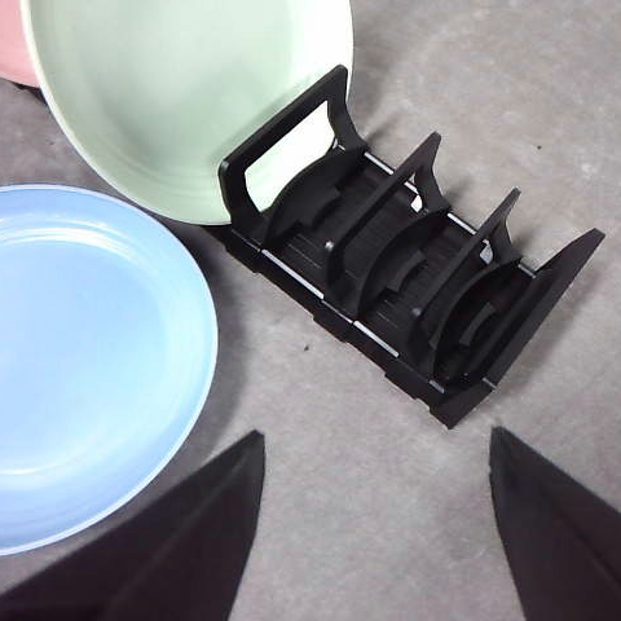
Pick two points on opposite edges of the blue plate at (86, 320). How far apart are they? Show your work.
Physical size: about 18.2 cm
Edge pixels: (84, 190), (84, 527)
Apparent size = 527 - 190 = 337 px
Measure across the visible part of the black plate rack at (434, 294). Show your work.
Physical size: about 18.0 cm
Edge pixels: (255, 133), (531, 334)
Apparent size = sqrt((531 - 255)^2 + (334 - 133)^2) = 341 px
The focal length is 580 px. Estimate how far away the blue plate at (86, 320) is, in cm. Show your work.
Depth = focal length * physical size / apparent size = 580 * 18.2 / 337 = 31.3 cm
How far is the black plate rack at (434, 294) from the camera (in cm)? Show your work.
Depth = focal length * physical size / apparent size = 580 * 18.0 / 341 = 30.6 cm
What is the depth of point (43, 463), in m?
0.30
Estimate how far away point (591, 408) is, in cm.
36.2
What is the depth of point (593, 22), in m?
0.51
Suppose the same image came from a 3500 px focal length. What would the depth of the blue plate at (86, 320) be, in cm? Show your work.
Depth = focal length * physical size / apparent size = 3500 * 18.2 / 337 = 189.0 cm
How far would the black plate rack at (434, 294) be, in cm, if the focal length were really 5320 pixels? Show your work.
Depth = focal length * physical size / apparent size = 5320 * 18.0 / 341 = 280.8 cm
